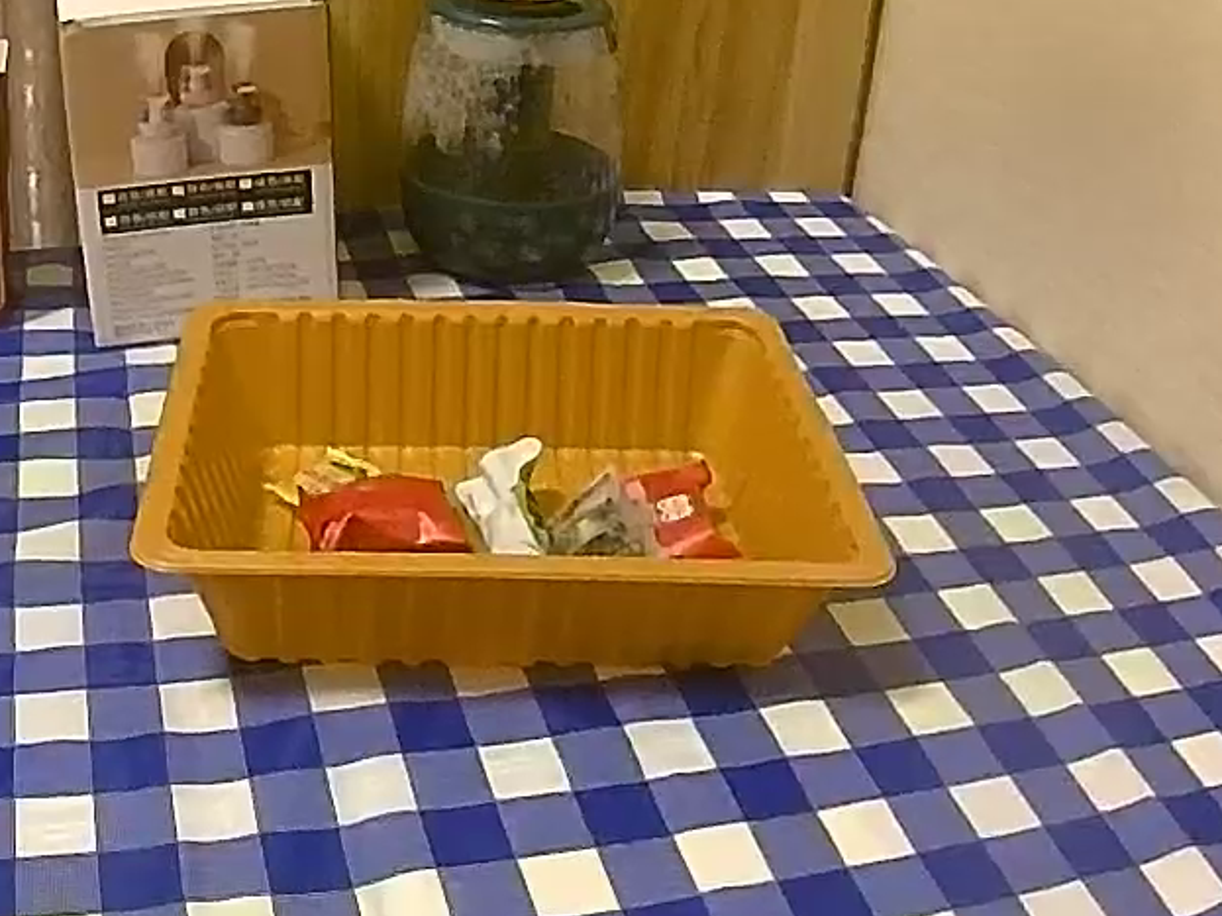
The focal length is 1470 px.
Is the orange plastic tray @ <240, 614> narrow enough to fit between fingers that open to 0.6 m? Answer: yes
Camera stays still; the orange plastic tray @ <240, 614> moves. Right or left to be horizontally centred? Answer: right
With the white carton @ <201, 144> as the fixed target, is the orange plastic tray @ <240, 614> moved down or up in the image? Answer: up
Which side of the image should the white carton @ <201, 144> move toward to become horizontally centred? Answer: right
